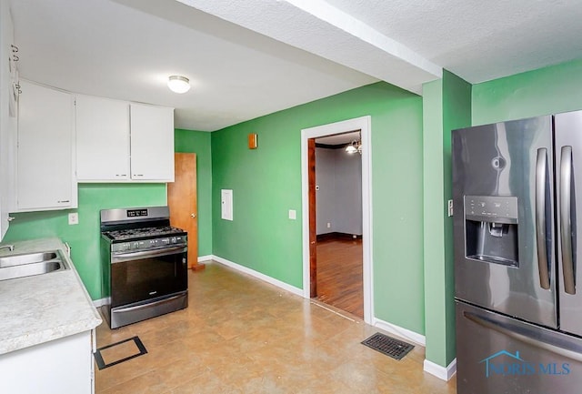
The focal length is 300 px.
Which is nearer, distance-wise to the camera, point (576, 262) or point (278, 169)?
point (576, 262)

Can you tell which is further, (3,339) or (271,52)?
(271,52)

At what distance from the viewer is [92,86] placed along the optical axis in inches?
119

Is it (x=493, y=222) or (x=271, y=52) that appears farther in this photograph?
(x=271, y=52)

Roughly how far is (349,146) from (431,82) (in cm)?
411

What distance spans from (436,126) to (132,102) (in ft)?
10.8

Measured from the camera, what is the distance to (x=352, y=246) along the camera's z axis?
6734mm

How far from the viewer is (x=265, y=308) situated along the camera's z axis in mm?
3535

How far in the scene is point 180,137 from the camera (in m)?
5.23

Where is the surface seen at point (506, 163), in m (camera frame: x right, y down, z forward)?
(1.25, -0.20, 1.76)

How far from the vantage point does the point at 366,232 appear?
309cm

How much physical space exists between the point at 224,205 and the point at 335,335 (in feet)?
10.4

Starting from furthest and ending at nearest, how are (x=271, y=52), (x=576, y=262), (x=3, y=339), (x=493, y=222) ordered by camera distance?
(x=271, y=52), (x=493, y=222), (x=576, y=262), (x=3, y=339)

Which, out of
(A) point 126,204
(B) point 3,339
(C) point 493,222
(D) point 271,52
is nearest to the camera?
(B) point 3,339

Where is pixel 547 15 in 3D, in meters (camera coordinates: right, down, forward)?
(1.35, -0.95, 1.59)

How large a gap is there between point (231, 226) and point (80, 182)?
7.74ft

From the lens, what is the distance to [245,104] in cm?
372

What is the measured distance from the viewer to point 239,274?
15.8 ft

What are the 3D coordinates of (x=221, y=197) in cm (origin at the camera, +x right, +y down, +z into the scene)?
(-124, 0, 540)

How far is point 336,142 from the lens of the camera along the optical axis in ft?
23.6

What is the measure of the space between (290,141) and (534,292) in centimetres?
295

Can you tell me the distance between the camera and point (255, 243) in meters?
4.66

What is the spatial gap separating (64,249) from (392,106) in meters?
3.23
